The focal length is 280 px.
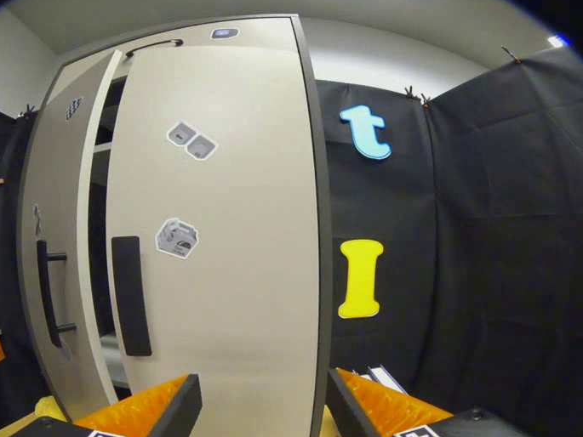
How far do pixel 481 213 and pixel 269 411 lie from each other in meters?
0.99

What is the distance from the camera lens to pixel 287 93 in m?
0.36

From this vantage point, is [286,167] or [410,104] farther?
[410,104]

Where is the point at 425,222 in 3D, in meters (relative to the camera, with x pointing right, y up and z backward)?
(0.576, -0.001, -1.074)

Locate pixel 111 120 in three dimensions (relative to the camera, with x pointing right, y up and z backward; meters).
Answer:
(-0.419, 0.292, -0.514)

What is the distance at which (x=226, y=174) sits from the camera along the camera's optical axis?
33.7 cm

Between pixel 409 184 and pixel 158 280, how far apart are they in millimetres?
1070

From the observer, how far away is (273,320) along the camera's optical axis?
322 millimetres

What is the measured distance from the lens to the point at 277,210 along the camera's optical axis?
339 mm

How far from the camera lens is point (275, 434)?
299mm

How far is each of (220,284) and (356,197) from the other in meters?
0.84

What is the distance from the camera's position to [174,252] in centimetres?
31.7

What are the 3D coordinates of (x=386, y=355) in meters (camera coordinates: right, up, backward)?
(0.431, -0.642, -0.974)

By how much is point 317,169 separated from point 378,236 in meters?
0.77

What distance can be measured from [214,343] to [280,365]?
0.10m

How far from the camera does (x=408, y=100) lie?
1167 mm

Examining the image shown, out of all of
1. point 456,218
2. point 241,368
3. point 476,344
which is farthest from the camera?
point 456,218

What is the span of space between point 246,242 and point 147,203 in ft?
0.47

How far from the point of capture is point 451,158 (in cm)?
100.4

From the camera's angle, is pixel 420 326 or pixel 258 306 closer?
pixel 258 306

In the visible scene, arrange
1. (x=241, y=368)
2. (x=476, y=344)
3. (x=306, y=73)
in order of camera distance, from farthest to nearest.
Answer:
(x=476, y=344) → (x=306, y=73) → (x=241, y=368)

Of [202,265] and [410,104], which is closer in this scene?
[202,265]

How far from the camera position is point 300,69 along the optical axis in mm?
372
